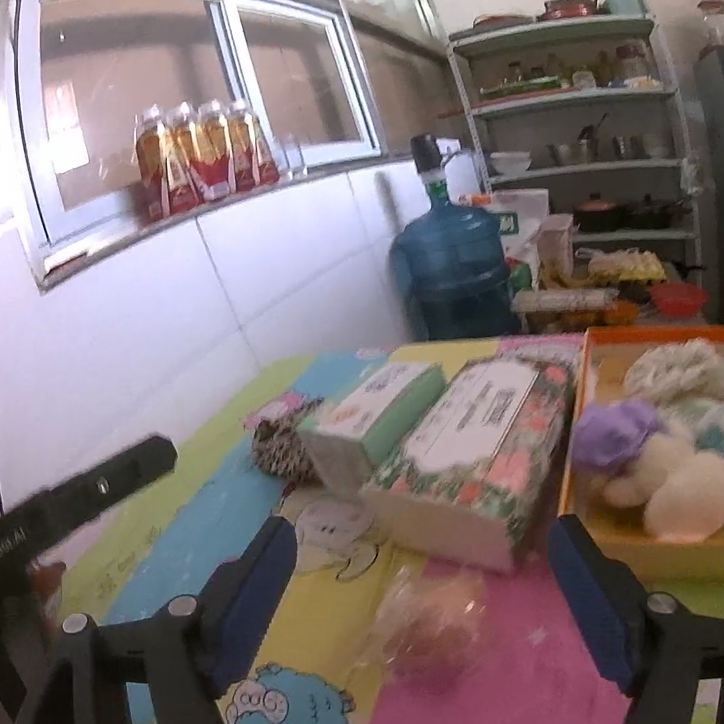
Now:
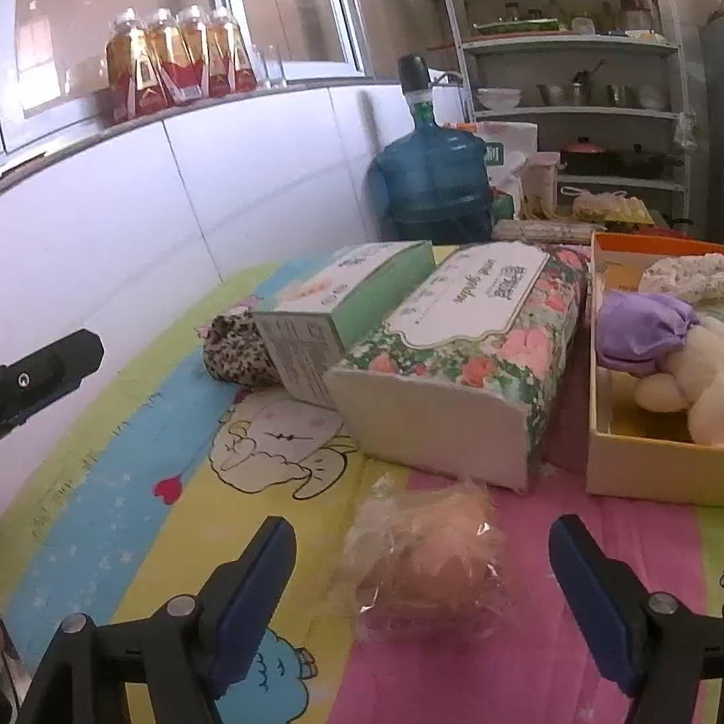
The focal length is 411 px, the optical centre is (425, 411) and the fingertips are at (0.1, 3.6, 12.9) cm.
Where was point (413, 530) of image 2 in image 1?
[422, 607]
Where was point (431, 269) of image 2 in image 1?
[442, 391]
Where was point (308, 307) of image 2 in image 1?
[343, 432]
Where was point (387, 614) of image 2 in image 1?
[405, 665]
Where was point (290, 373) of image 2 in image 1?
[330, 476]
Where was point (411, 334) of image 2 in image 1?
[422, 459]
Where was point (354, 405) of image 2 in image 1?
[381, 513]
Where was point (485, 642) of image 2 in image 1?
[474, 686]
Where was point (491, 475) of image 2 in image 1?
[485, 564]
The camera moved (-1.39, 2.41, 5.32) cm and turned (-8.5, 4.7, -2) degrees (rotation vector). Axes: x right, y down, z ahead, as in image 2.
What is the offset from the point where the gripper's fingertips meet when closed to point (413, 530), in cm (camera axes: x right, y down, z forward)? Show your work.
In image 1: (422, 607)
Lens distortion: noticeable, but triangulation still works here
With the camera's turn undone = (422, 607) rotated by (8.5, -4.7, 2) degrees = (384, 537)
Disparity in x = 384 - 413 = -29 px
Pixels from centre = 384 - 425 = -41 px
Depth = (focal length * move right - pixels from centre * move ahead) / disparity = (411 * (-1.39) - (-41) * 5.32) / (-29) = (-571.29 - (-218.12)) / (-29) = -353.17 / (-29) = 12.2 cm
Right of the camera = (x - centre x) * depth / focal length = (413 - 425) * 12.2 / 411 = -0.4 cm
Down from the camera = (y - centre y) * depth / focal length = (530 - 411) * 12.2 / 411 = 3.5 cm
From the fingertips = (right, down, depth) - fingertips = (-0.4, 3.5, 12.2) - (0.1, 3.6, 12.9) = (-0.5, -0.1, -0.7) cm
Is that point where the fingertips would close? yes
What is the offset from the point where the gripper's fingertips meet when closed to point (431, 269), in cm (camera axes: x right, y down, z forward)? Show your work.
In image 1: (442, 391)
Lens distortion: too large to triangulate
Depth by eye ~ 23.1 cm
Right of the camera ~ 0.4 cm
Down from the camera ~ -8.3 cm
From the fingertips = (right, down, depth) - fingertips = (0.4, -8.3, 23.1) - (0.1, 3.6, 12.9) = (0.3, -11.9, 10.2) cm
Is that point where the fingertips would close? no
